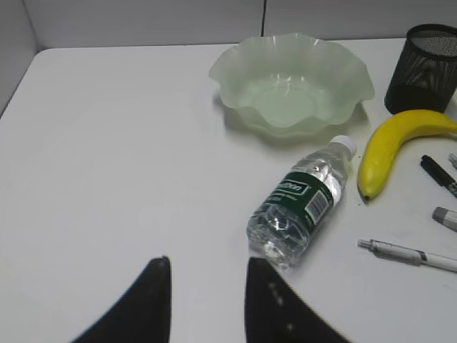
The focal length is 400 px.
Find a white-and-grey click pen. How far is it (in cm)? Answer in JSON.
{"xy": [382, 250], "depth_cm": 40.0}
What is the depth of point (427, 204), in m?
0.443
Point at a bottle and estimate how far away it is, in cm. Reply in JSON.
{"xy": [282, 226], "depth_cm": 36.9}
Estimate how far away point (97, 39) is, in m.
0.690
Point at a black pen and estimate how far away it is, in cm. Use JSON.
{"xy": [436, 171], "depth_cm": 46.5}
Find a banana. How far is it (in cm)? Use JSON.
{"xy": [405, 125], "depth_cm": 49.6}
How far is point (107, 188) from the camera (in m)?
0.472
